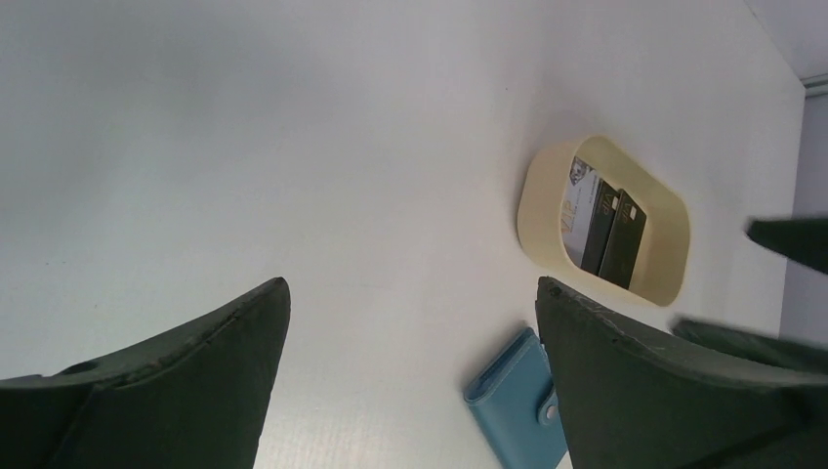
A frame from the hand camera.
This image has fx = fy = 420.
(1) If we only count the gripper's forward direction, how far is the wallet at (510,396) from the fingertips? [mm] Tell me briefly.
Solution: The axial distance from the jaws to the wallet at (510,396) is 18 millimetres.
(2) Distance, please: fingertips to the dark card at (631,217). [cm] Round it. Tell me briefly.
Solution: The separation between the fingertips and the dark card at (631,217) measures 31 centimetres.
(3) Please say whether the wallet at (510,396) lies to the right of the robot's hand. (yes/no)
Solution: yes
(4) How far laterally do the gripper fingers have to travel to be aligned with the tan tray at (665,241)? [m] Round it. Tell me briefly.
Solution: Measured left/right from the fingertips, the tan tray at (665,241) sits 0.24 metres to the right.
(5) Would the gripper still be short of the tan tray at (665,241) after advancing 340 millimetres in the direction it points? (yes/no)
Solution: no
